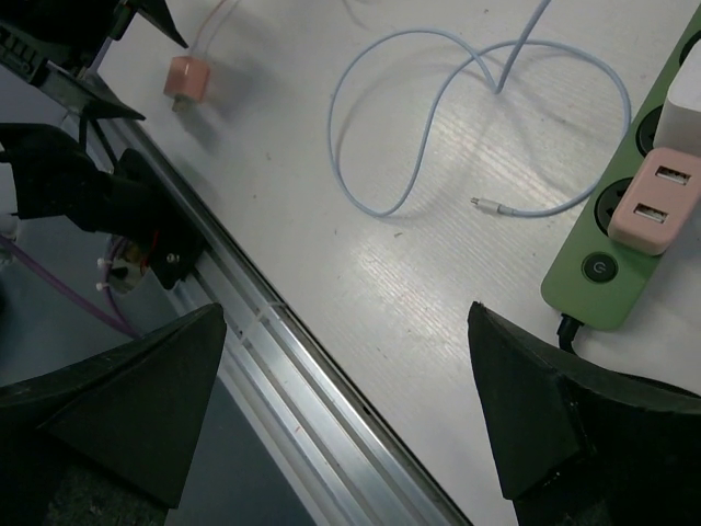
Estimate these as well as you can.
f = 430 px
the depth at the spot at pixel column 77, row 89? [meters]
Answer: 0.373 meters, roughly.
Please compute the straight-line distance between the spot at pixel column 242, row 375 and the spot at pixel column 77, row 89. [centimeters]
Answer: Close to 29.2 centimeters.
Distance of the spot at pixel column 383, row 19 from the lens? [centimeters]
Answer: I'd estimate 36.8 centimeters.
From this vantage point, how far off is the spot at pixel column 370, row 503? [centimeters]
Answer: 31.1 centimeters or so.
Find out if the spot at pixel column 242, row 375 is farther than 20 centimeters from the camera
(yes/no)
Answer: yes
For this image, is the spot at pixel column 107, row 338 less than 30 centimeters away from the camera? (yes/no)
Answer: no
